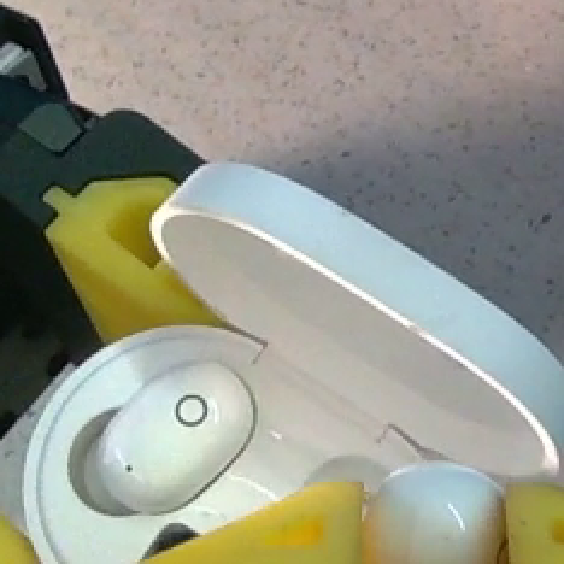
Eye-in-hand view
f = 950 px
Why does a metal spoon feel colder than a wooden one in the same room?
Metal conducts heat away from your hand faster than wood does.
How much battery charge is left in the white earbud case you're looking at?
I can't tell from the photo.
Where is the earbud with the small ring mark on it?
In the open case, on the left side.
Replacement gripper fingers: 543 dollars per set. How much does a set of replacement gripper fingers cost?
543 dollars.
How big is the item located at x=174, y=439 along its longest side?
0.9 inches.
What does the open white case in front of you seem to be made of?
It seems to be made of smooth, glossy plastic.
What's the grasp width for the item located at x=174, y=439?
0.6 inches.
